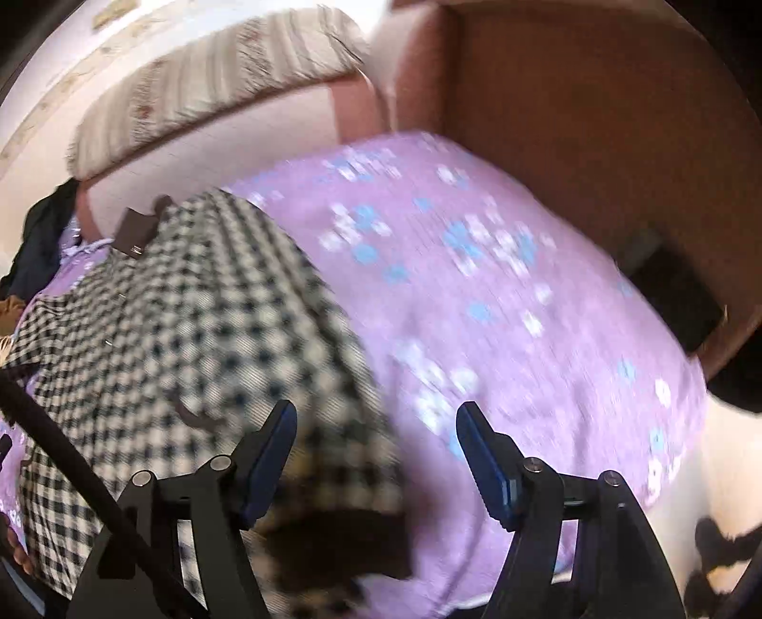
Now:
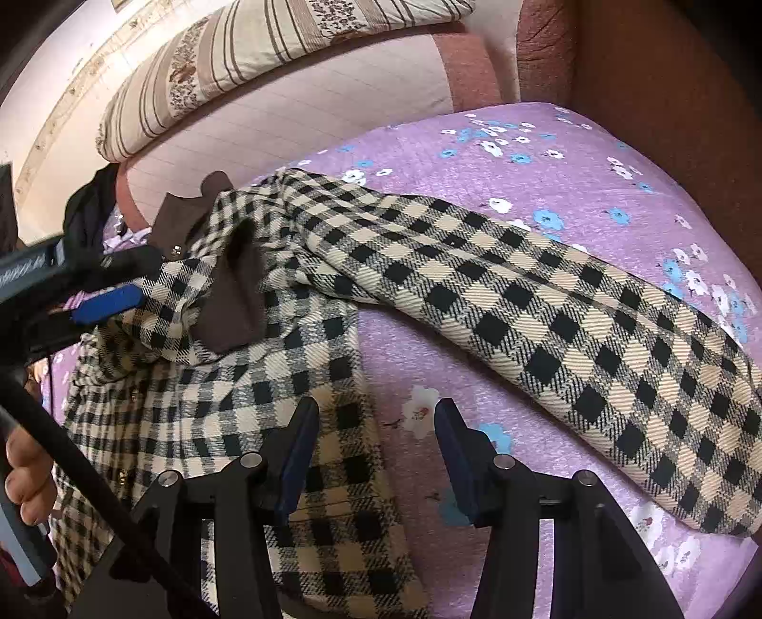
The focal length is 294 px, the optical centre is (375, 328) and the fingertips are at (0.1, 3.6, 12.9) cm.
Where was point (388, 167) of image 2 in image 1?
[278, 193]
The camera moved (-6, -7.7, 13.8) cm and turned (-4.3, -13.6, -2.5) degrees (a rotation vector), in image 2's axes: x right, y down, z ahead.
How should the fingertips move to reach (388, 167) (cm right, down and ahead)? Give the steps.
In image 1: (278, 193)
Lens distortion: too large to triangulate
Depth by eye: about 28.1 cm
Right of the camera: about 1.4 cm
Down from the camera: about -17.2 cm
Offset = (right, down, depth) - fingertips = (1.4, -17.2, 28.1) - (0.1, 3.6, 12.9) = (1.3, -20.8, 15.2) cm
Between the fingers? no
